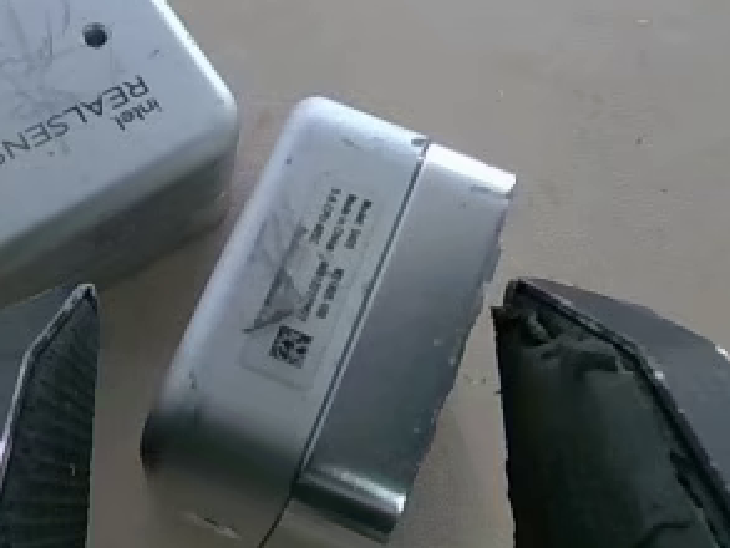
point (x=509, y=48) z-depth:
14.8 cm.
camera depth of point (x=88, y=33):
11.4 cm.
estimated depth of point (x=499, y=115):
14.3 cm.
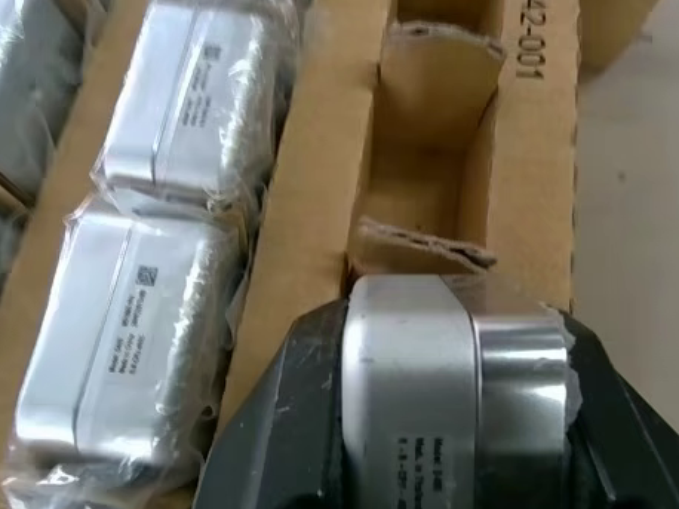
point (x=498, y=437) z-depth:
5.9 cm.
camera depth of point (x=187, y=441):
9.0 cm.
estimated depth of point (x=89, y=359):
8.9 cm.
